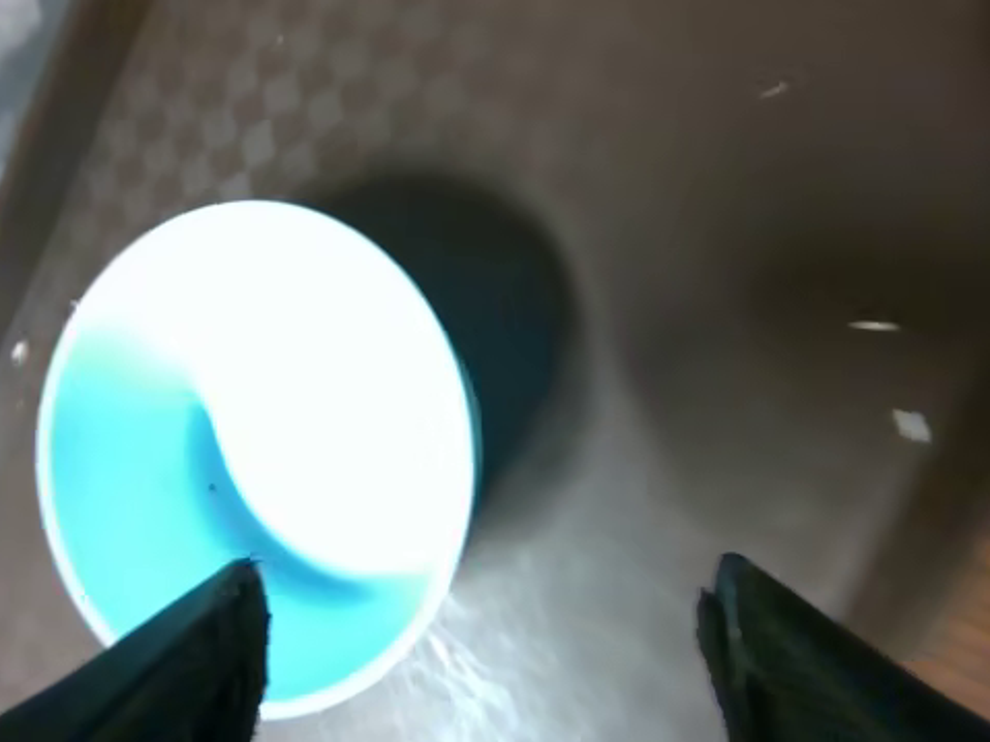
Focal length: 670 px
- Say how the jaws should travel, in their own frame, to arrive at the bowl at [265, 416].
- Left 0.065m / down 0.028m / forward 0.110m
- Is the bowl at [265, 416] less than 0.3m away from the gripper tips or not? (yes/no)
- Yes
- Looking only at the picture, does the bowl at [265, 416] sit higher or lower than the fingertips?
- Higher
